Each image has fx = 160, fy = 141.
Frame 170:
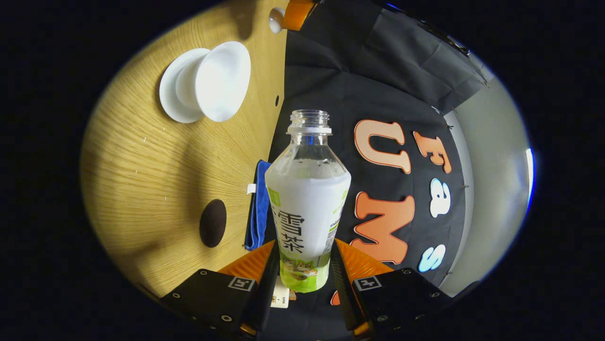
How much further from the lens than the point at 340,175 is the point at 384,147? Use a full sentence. From the camera, the point at 384,147 is more distant than the point at 340,175 by 568 mm.
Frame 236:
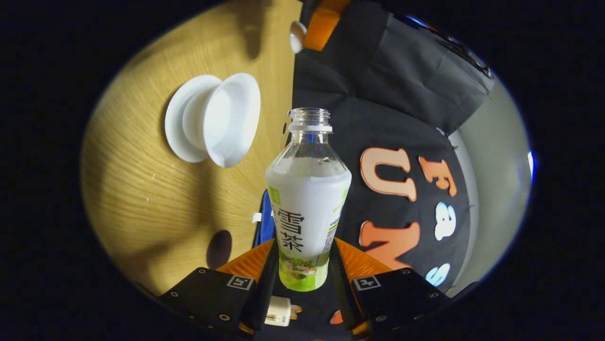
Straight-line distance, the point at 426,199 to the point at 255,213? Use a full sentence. The distance separating the point at 426,199 and the point at 255,213 is roughly 801 mm.
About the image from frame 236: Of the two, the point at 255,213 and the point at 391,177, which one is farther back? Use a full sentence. Checking the point at 255,213 against the point at 391,177, the farther from the camera turns out to be the point at 391,177.
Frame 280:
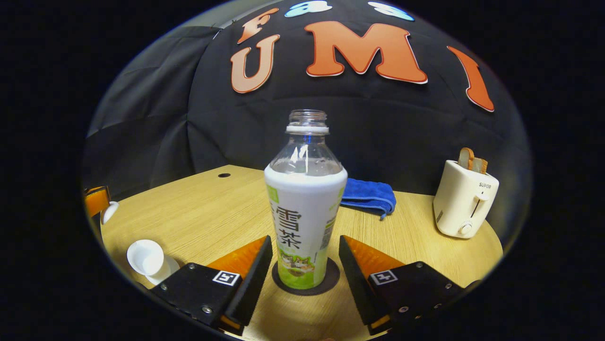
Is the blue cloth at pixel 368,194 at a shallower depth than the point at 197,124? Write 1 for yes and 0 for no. 1
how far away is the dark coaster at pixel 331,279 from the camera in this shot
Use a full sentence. In this image, the depth of the dark coaster at pixel 331,279 is roughly 150 mm.
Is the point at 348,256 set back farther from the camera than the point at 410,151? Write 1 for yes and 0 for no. 0
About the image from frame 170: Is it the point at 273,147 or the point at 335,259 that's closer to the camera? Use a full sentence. Of the two, the point at 273,147 and the point at 335,259, the one nearest the camera is the point at 335,259.
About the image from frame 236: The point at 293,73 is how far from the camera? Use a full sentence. Looking through the camera, the point at 293,73 is about 617 mm away.
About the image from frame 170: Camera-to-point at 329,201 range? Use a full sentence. The distance from the camera to the point at 329,201 is 81 mm.
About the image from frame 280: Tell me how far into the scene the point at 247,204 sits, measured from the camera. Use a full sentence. The distance between the lens and the point at 247,204 is 340 mm.
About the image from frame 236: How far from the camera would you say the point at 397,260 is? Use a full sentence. The camera sees the point at 397,260 at a depth of 466 mm.
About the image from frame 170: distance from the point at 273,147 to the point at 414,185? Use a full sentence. Going straight from the point at 273,147 to the point at 414,185 covers 692 mm.
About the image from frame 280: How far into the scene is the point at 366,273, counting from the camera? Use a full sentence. Looking through the camera, the point at 366,273 is about 77 mm away.
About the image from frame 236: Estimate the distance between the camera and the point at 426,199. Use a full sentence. The depth of the point at 426,199 is 599 mm.
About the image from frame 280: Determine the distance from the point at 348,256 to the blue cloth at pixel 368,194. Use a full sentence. The Euclidean distance from the point at 348,256 to the blue cloth at pixel 368,194 measures 278 mm.
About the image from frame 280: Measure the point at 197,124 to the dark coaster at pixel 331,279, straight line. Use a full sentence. The dark coaster at pixel 331,279 lies at a distance from the point at 197,124 of about 955 mm.
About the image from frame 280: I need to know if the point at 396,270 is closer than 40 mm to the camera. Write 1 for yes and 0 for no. 0
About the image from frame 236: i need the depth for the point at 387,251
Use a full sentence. The z-distance from the camera to the point at 387,251 is 489 mm.
